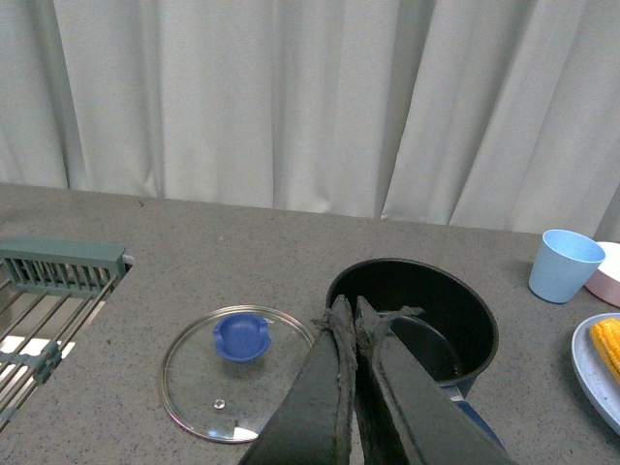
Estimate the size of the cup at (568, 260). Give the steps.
Actual size ~ 10.3 cm
Opposite edges: (556, 302), (577, 234)
Size in the image = sqrt((577 - 556)**2 + (302 - 234)**2) = 71 px
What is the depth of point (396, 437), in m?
0.064
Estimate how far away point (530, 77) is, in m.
0.543
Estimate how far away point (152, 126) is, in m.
0.655
